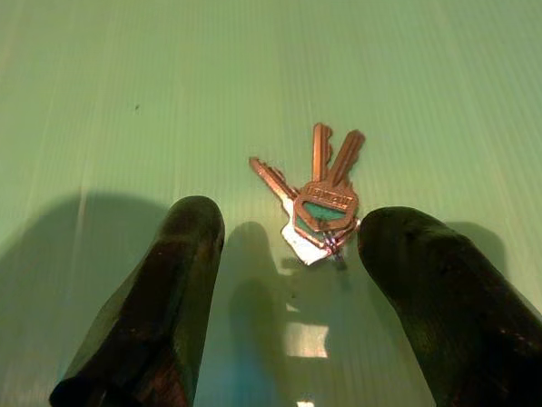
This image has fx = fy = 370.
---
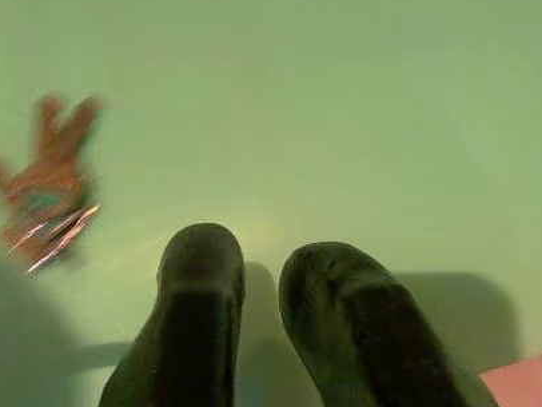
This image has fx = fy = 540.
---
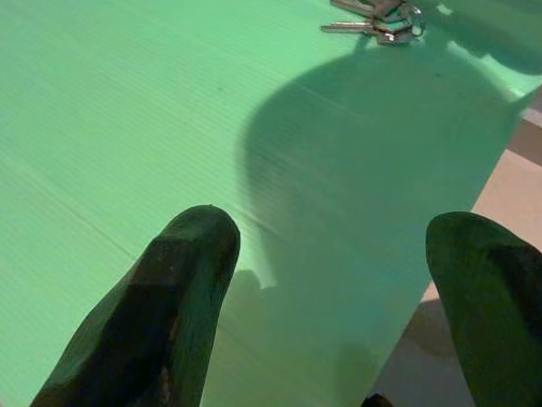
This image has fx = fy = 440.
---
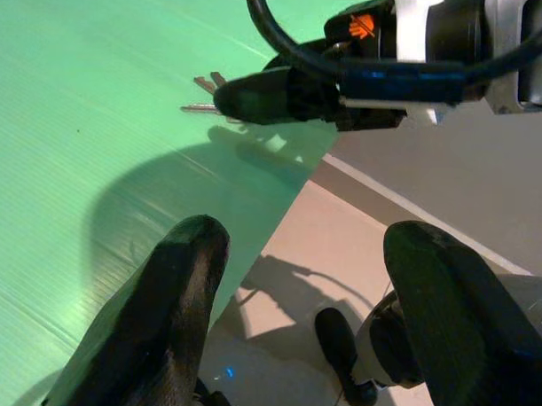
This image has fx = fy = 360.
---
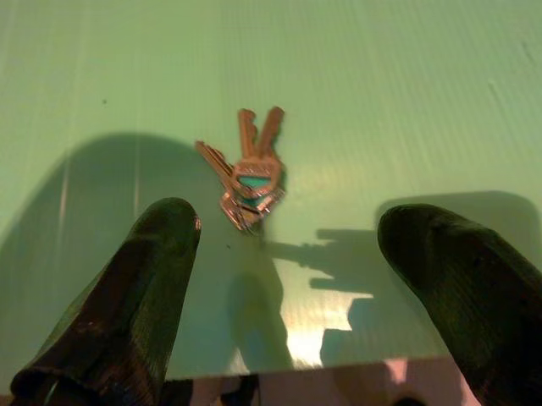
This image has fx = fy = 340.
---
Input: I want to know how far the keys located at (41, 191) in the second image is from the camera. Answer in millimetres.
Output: The distance from the camera to the keys located at (41, 191) in the second image is 147 mm.
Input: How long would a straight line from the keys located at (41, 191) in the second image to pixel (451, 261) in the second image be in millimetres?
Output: The distance from the keys located at (41, 191) in the second image to pixel (451, 261) in the second image is 109 mm.
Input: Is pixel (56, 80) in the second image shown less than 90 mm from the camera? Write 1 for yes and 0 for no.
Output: 0
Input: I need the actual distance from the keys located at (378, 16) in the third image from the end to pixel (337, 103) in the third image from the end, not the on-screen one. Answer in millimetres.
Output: Taking depth into account, the keys located at (378, 16) in the third image from the end and pixel (337, 103) in the third image from the end are 59 mm apart.
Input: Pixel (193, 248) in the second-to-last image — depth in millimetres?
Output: Pixel (193, 248) in the second-to-last image sits 79 mm from the camera.
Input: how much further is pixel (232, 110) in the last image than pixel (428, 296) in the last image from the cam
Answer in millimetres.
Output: Pixel (232, 110) in the last image is farther from the camera than pixel (428, 296) in the last image by 69 mm.
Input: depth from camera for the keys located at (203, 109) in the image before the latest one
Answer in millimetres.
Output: From where the picture was taken, the keys located at (203, 109) in the image before the latest one is about 259 mm away.
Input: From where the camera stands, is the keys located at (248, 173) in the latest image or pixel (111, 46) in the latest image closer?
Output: Checking the keys located at (248, 173) in the latest image against pixel (111, 46) in the latest image, the one with less depth is the keys located at (248, 173) in the latest image.
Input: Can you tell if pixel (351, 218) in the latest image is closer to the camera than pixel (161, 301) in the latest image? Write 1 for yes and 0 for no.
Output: 0
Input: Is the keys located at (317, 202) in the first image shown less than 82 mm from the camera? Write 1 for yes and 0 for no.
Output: 0
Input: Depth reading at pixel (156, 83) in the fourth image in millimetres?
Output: Pixel (156, 83) in the fourth image has a depth from the camera of 266 mm.
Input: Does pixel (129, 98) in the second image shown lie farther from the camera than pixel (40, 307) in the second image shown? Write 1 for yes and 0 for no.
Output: 1
